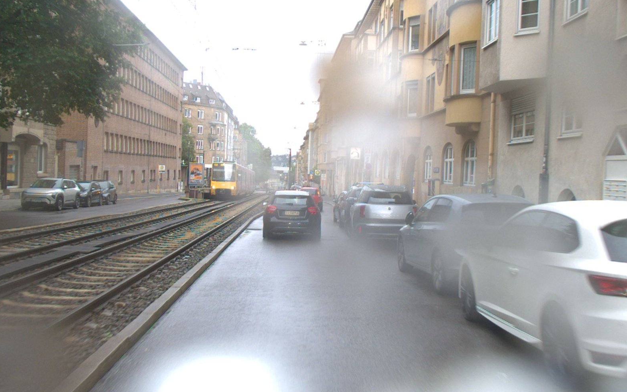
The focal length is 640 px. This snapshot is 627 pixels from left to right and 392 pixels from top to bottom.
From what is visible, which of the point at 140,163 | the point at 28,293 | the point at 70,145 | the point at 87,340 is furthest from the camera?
the point at 140,163

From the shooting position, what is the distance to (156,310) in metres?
7.54

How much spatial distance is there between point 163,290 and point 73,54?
14941 millimetres

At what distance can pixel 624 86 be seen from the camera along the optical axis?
44.6 feet

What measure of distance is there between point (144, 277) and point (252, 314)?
3.34 metres

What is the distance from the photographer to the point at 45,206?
104 feet

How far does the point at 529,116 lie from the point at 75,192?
24.3 m

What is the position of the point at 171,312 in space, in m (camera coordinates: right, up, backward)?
(-1.73, -1.35, -7.83)

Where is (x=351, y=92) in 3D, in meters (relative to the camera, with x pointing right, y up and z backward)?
(4.31, 11.13, -72.86)

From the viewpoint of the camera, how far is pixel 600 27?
47.5 feet

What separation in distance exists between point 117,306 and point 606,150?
1082 centimetres

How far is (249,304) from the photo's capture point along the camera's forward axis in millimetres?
8505

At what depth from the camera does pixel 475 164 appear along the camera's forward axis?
946 inches

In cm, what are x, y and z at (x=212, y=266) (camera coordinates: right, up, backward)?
(-195, -130, -1234)

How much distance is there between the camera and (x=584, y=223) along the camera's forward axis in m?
5.23

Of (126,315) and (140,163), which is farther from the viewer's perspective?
(140,163)

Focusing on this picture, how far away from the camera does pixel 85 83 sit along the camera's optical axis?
2343 cm

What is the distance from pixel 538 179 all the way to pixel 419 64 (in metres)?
16.7

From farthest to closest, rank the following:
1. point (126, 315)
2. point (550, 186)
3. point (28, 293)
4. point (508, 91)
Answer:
1. point (508, 91)
2. point (550, 186)
3. point (28, 293)
4. point (126, 315)

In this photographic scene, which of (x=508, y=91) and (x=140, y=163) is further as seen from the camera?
(x=140, y=163)

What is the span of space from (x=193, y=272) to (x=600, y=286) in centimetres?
719

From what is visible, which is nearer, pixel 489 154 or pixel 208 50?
pixel 208 50

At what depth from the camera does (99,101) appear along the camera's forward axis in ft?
85.9
